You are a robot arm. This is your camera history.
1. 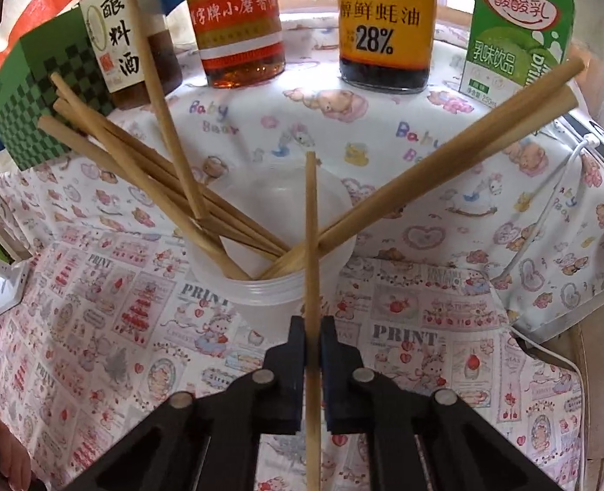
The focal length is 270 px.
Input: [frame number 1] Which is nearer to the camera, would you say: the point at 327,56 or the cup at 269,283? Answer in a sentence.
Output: Comparing the point at 327,56 with the cup at 269,283, the nearer to the camera is the cup at 269,283.
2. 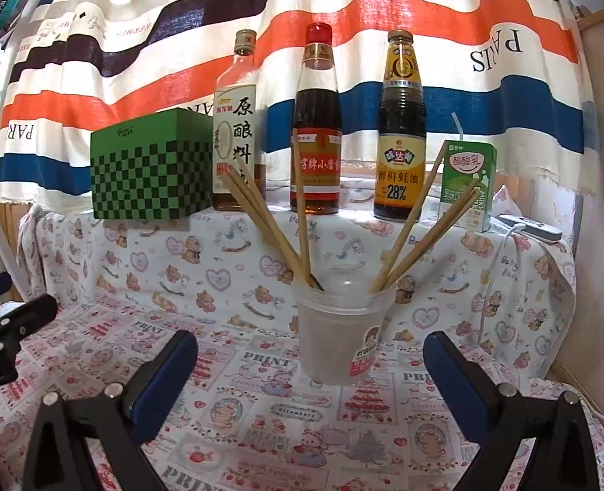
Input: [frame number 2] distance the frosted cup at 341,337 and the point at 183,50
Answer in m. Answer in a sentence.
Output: A string stretched from the frosted cup at 341,337 to the point at 183,50 would measure 0.447 meters.
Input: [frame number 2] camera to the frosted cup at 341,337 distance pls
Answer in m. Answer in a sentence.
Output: The frosted cup at 341,337 sits 0.214 meters from the camera.
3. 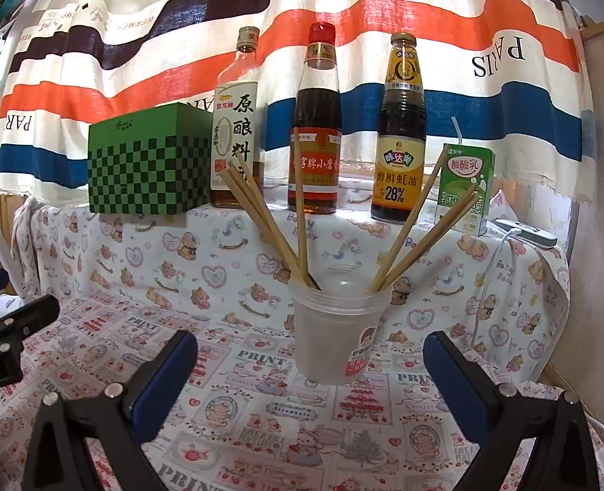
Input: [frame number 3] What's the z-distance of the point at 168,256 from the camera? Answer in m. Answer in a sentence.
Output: From where the picture was taken, the point at 168,256 is about 0.324 meters away.
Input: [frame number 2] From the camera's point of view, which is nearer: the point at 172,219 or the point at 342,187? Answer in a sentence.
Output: Measured from the camera, the closer of the point at 172,219 and the point at 342,187 is the point at 172,219.
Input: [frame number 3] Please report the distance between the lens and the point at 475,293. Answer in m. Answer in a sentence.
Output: Seen from the camera, the point at 475,293 lies at a depth of 0.277 meters.
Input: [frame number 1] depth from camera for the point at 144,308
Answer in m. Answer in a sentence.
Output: Looking through the camera, the point at 144,308 is about 0.222 meters away.
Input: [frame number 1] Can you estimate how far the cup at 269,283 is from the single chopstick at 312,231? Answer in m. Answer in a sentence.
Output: The single chopstick at 312,231 and the cup at 269,283 sit about 0.030 meters from each other.
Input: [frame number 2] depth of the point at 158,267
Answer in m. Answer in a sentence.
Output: The range from the camera to the point at 158,267 is 0.334 meters.
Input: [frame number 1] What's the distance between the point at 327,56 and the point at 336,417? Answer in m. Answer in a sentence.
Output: In the real scene, the point at 327,56 and the point at 336,417 are separated by 0.242 meters, point to point.
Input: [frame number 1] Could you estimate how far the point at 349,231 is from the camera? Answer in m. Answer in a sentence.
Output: Along the camera's viewing axis, the point at 349,231 is 0.105 meters out.
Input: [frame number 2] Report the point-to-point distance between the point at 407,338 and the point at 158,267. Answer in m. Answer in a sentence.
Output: The point at 158,267 lies at a distance from the point at 407,338 of about 0.347 meters.
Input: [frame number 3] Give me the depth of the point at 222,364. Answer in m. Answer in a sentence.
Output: The camera is separated from the point at 222,364 by 0.252 meters.
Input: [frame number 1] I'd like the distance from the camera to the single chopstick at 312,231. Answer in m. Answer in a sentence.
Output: Measured from the camera, the single chopstick at 312,231 is 0.118 meters away.
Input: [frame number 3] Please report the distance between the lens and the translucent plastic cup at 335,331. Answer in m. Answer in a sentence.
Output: Seen from the camera, the translucent plastic cup at 335,331 lies at a depth of 0.212 meters.
